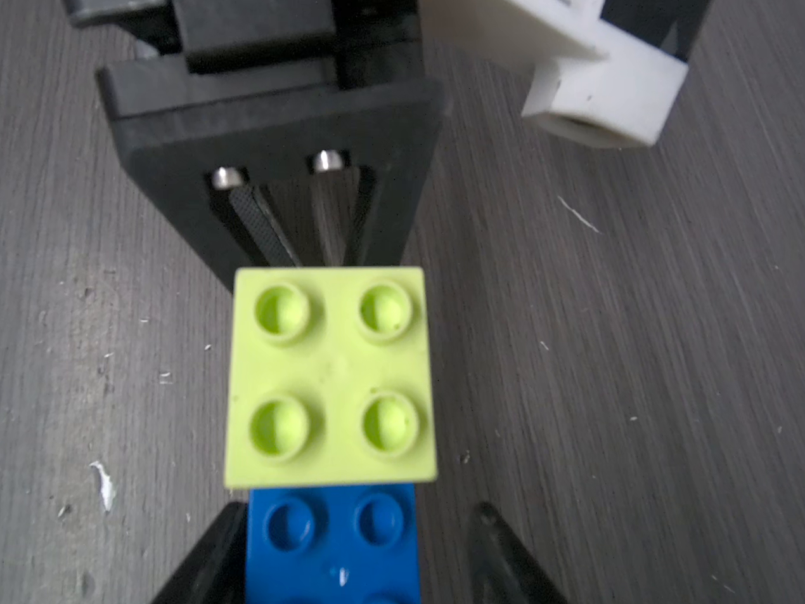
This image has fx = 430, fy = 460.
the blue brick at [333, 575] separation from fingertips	1 in
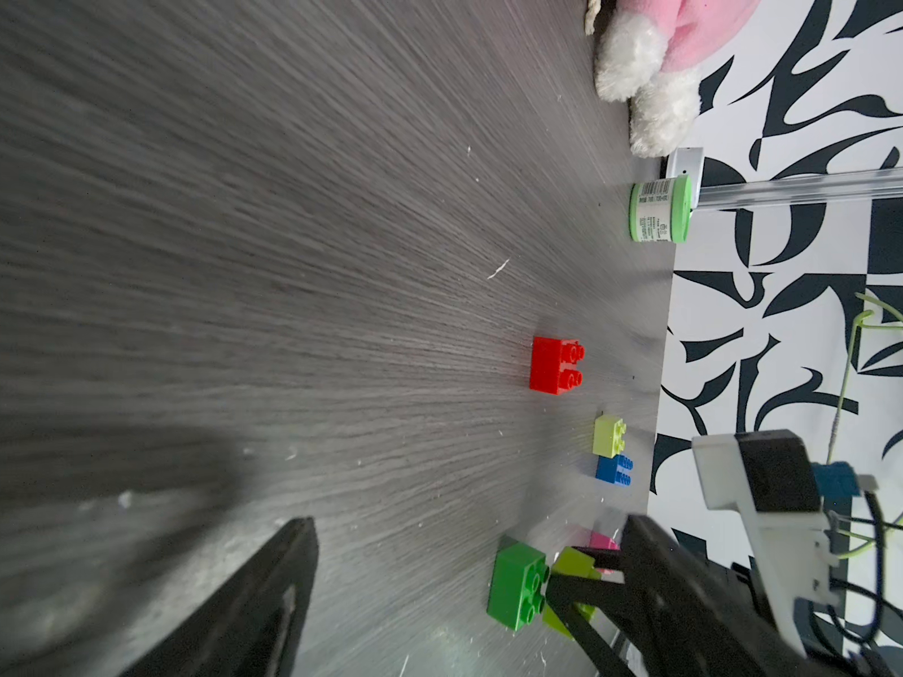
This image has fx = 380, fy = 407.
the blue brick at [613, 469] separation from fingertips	13 in
